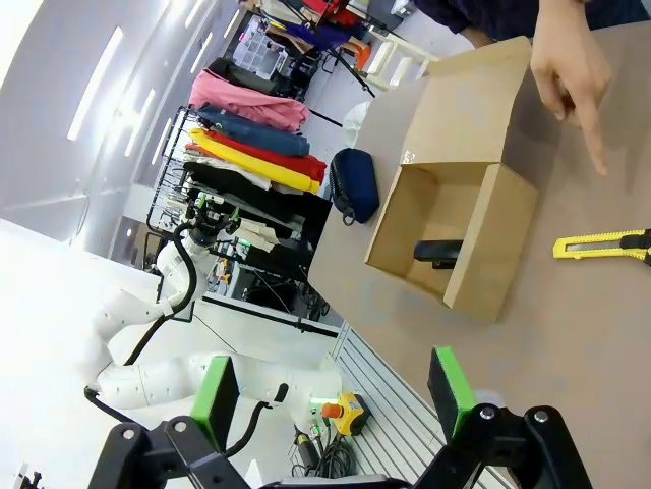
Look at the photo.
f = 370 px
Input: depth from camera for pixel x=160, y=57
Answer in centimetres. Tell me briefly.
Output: Pixel x=160, y=57 appears at a camera distance of 419.5 cm.
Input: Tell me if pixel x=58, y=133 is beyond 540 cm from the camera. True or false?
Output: false
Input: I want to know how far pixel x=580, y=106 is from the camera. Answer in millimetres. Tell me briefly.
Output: The estimated depth of pixel x=580, y=106 from the camera is 268 mm.
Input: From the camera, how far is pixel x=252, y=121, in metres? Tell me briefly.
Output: Pixel x=252, y=121 is at a depth of 2.005 m.
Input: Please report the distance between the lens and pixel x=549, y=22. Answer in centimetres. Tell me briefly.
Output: Pixel x=549, y=22 has a depth from the camera of 25.4 cm.
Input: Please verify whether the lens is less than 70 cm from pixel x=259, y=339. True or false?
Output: false
